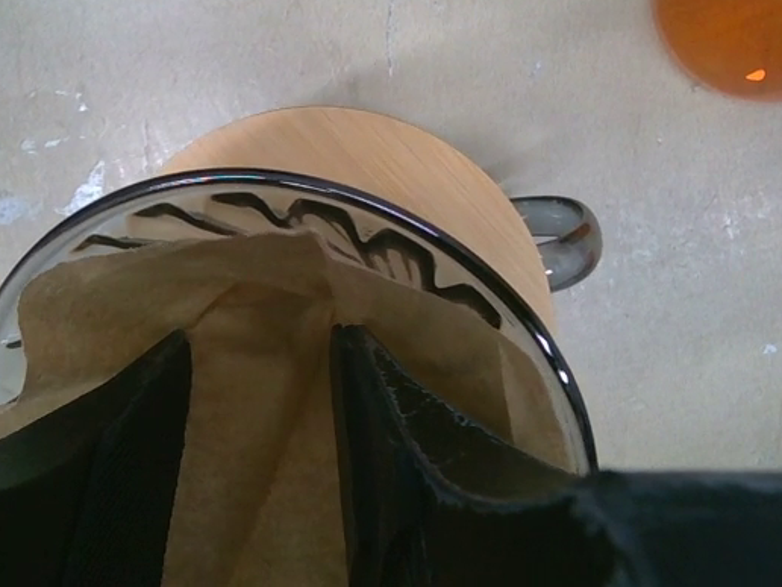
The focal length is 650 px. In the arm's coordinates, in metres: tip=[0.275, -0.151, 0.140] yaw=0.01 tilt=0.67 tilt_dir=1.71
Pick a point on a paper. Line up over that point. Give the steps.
Paper: pixel (256, 291)
Where the gripper would land: (270, 335)
Error right in the picture ≈ 0.000 m
Error up in the picture ≈ 0.016 m
Picture right, in the arm's axes = (cos(yaw), sin(yaw)) = (cos(0.01), sin(0.01)) = (1.000, 0.010)
Picture up, in the arm's axes = (-sin(yaw), cos(yaw)) = (-0.010, 1.000)
Move = error right × picture right + error up × picture up = 0.000 × (1.000, 0.010) + 0.016 × (-0.010, 1.000) = (0.000, 0.016) m
Goal = tip + move = (0.275, -0.151) + (0.000, 0.016) = (0.275, -0.135) m
Length of the move = √(0.000² + 0.016²) = 0.016 m
Lined up before moving (within 0.02 m)? 0.016 < 0.02, so yes
